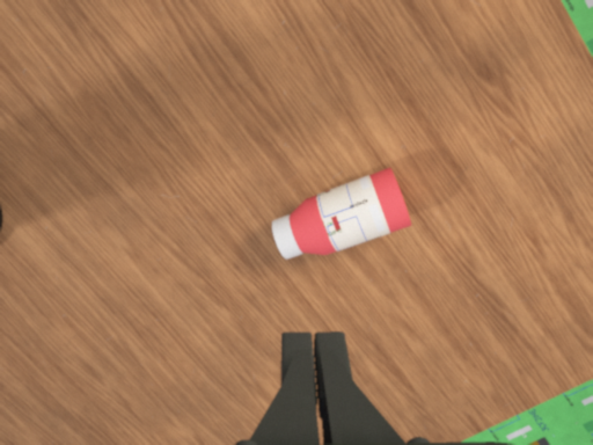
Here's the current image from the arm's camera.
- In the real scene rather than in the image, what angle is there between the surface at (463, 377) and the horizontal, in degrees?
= 0
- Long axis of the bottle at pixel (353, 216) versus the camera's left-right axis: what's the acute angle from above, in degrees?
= 22
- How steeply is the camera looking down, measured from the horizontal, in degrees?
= 71
